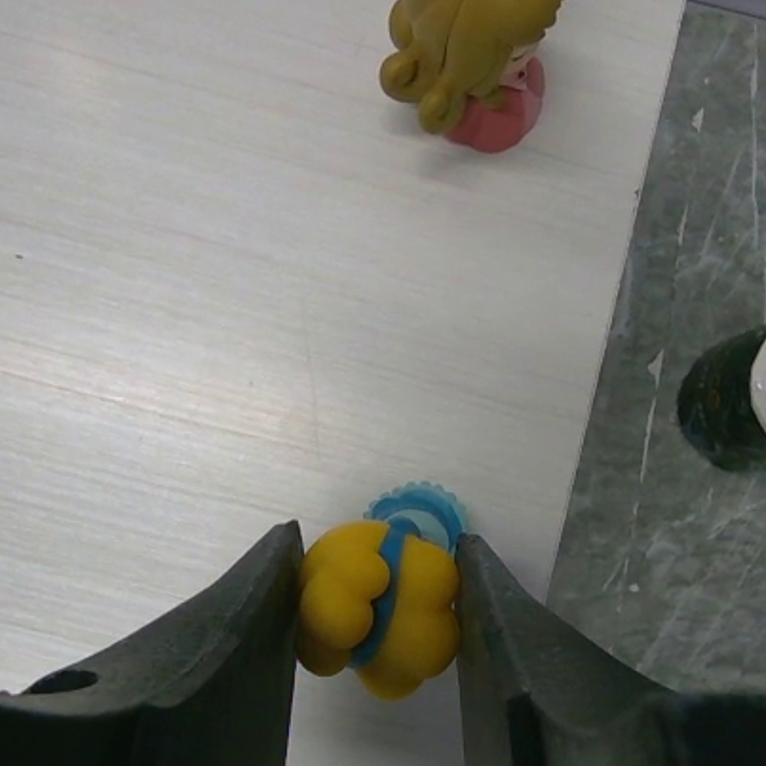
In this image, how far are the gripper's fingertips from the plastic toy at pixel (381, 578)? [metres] ~0.026m.
